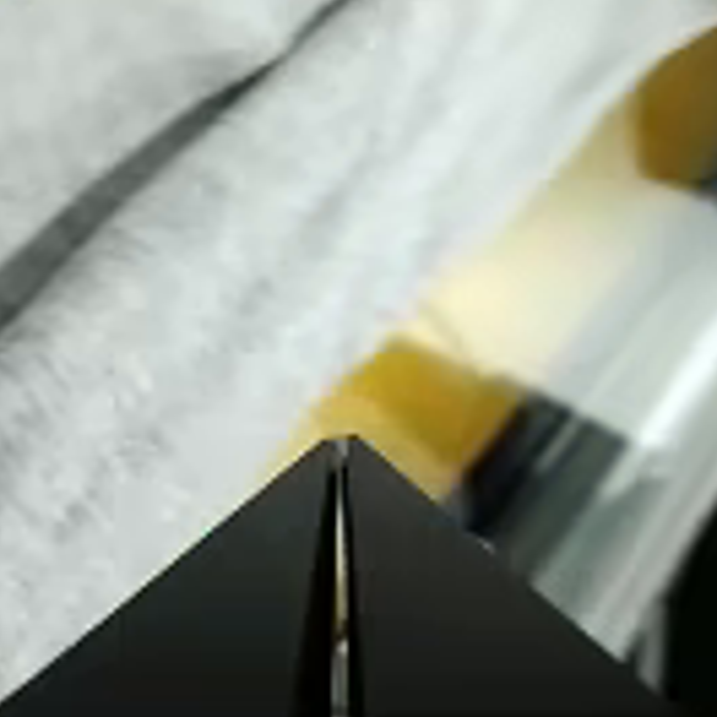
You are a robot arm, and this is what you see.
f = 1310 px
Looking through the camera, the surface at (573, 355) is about 22 in away.
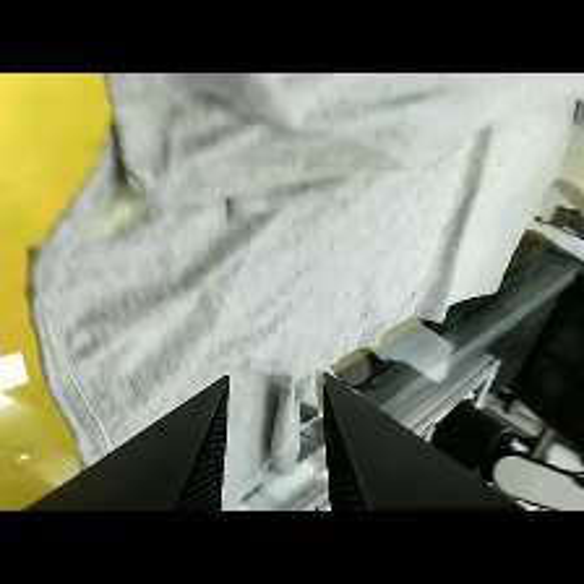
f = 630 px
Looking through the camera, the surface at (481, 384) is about 39 in away.
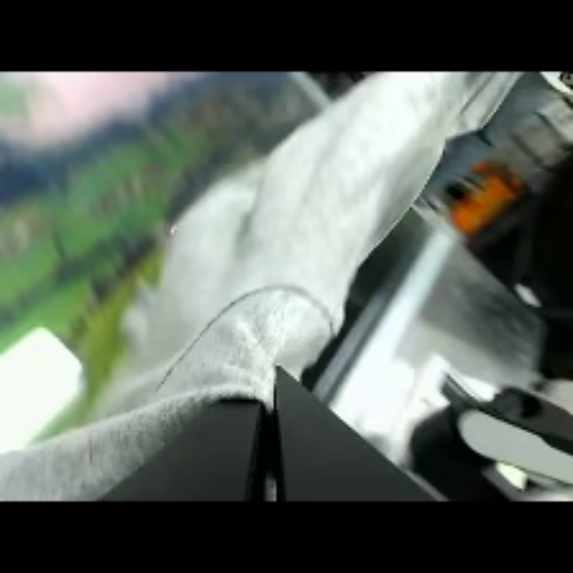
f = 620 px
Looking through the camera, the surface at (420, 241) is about 45 in away.
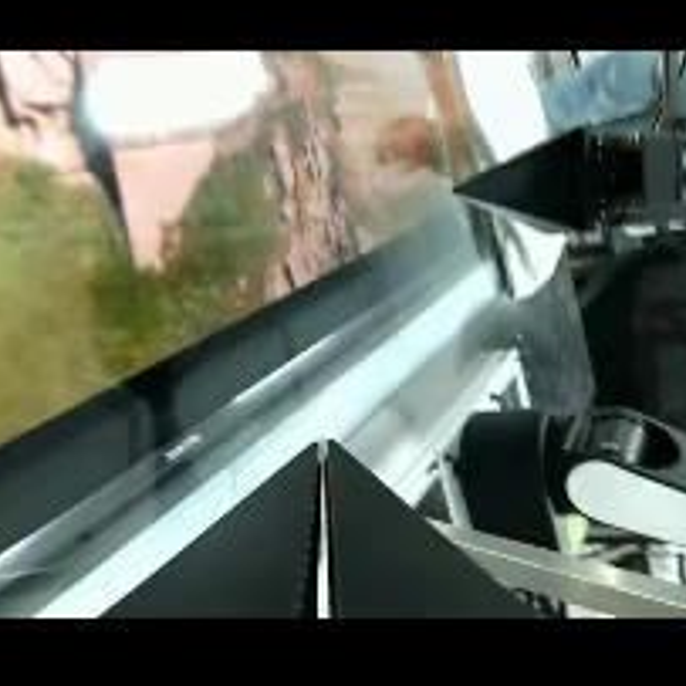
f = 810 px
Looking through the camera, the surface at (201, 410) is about 18 in away.
